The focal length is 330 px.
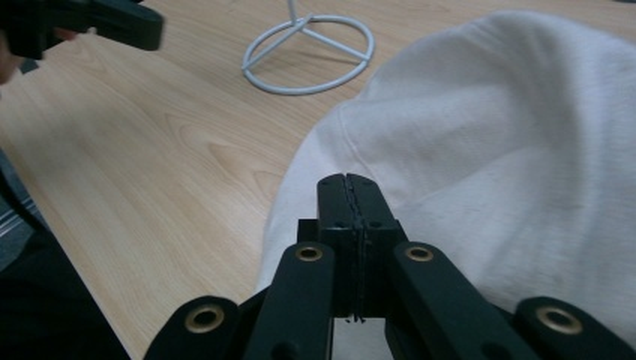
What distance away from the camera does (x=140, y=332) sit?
0.186 m

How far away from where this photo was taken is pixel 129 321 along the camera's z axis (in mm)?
190

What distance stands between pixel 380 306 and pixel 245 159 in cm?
19.8

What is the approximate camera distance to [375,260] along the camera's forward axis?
0.080 metres

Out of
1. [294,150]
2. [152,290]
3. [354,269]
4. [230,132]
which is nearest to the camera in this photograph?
[354,269]

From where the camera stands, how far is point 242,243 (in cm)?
21.2

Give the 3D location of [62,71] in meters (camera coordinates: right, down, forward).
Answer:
(-0.312, -0.132, 0.395)

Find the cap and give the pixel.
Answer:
(486, 150)

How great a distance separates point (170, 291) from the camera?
0.651 ft

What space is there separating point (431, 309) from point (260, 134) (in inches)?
9.33

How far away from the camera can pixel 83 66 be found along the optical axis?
39.4 cm

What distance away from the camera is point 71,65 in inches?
15.85

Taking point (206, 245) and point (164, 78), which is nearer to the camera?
point (206, 245)

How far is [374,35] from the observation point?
13.39 inches

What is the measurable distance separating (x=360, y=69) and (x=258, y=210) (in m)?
0.165

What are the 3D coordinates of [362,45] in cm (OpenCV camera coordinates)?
(4.5, -13.6, 33.0)

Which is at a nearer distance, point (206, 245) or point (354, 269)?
point (354, 269)

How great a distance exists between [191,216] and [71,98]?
24.6 cm
